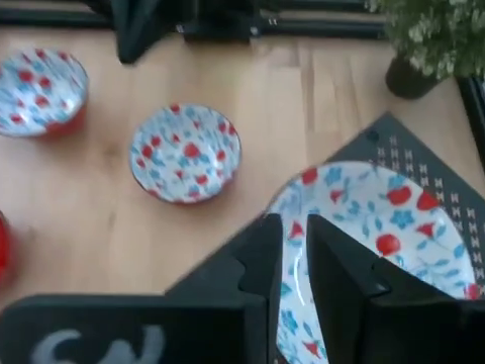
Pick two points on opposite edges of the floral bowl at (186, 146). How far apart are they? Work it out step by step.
Physical size ≈ 12.1 cm
Edge pixels: (130, 154), (240, 154)
Size in the image = 240 - 130 = 110 px
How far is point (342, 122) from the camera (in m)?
0.46
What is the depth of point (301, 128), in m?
0.45
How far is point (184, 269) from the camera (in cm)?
37.4
